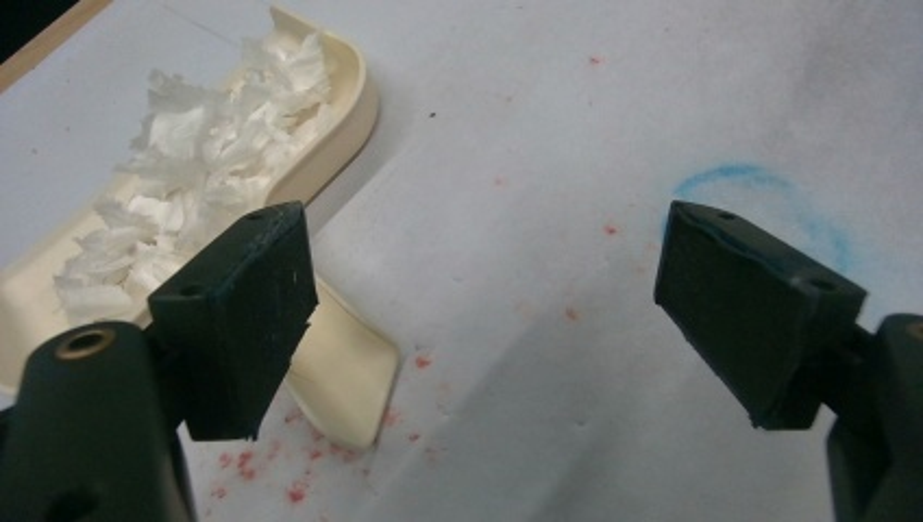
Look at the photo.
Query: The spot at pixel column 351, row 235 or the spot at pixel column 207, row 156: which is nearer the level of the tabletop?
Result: spot at pixel column 351, row 235
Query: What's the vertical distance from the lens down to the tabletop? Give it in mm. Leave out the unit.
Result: 131
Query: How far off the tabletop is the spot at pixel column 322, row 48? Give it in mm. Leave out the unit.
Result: 19
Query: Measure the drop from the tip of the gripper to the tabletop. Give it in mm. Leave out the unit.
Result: 39
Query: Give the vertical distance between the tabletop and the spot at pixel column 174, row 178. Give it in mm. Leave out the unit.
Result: 24
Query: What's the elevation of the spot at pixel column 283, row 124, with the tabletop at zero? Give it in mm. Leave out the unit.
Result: 16
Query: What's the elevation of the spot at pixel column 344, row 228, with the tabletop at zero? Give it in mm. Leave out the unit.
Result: 0
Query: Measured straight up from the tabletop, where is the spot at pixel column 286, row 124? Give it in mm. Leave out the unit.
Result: 15
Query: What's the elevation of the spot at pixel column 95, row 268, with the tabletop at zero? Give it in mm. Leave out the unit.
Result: 17
